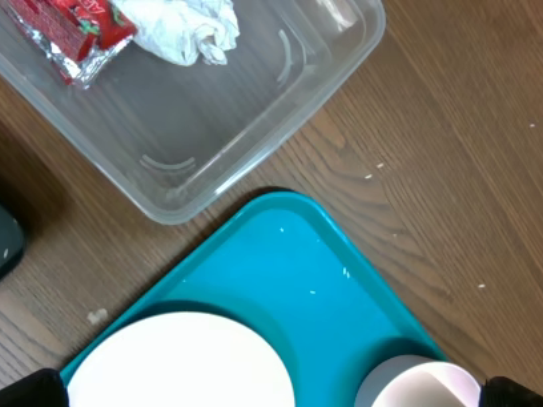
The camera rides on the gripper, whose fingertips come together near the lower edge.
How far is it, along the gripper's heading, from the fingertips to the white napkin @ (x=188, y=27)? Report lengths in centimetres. 23.9 centimetres
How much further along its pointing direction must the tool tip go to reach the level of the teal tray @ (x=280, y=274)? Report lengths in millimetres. 245 millimetres
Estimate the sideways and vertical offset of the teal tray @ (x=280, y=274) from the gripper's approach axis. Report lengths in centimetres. 0.4 centimetres to the right / 11.3 centimetres down
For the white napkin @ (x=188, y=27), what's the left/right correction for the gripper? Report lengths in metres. 0.056 metres to the left
